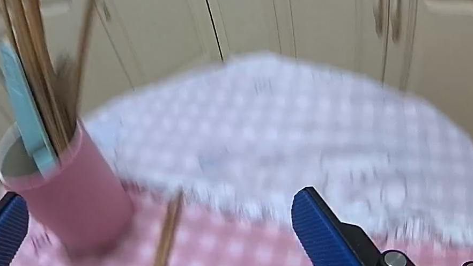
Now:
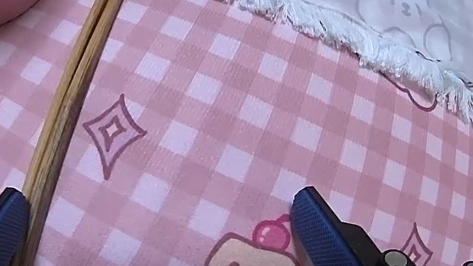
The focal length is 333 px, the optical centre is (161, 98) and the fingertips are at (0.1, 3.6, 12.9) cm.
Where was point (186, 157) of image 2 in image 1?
out of view
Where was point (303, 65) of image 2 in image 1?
[283, 248]
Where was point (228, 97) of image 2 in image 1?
out of view
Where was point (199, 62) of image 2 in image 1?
[221, 259]
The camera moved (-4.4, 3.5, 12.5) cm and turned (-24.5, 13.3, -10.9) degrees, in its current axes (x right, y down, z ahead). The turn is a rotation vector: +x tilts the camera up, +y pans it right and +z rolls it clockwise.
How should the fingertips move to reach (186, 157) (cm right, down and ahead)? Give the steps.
Same point in image 1: out of view, so can't triangulate
Depth ≈ 12.7 cm
Right of the camera = (x − centre x) × depth / focal length = (186 − 161) × 12.7 / 333 = 1.0 cm
Down from the camera = (y − centre y) × depth / focal length = (157 − 98) × 12.7 / 333 = 2.3 cm
From the fingertips = (right, down, depth) − fingertips = (1.0, 2.3, 12.7) − (0.1, 3.6, 12.9) = (0.9, -1.3, -0.2) cm
Is that point where the fingertips would close? maybe
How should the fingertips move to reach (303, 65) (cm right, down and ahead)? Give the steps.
Same point in image 1: (283, 248)
Lens distortion: significant, but it mostly cancels in the depth
Corrected for the turn = (283, 248) rotated by (24.5, -13.3, 10.9) degrees = (180, 104)
Parallax in x = 180 − 303 = -123 px
Pixels from centre = 180 − 161 = 19 px
Depth = (focal length × move right − pixels from centre × move ahead) / parallax = (333 × (-4.4) − 19 × 12.5) / (-123) = (-1465.2 − 237.5) / (-123) = -1702.7 / (-123) = 13.8 cm
Right of the camera ≈ 6.4 cm
Down from the camera ≈ -1.5 cm
From the fingertips = (right, down, depth) − fingertips = (6.4, -1.5, 13.8) − (0.1, 3.6, 12.9) = (6.3, -5.1, 0.9) cm
Is that point where the fingertips would close? no
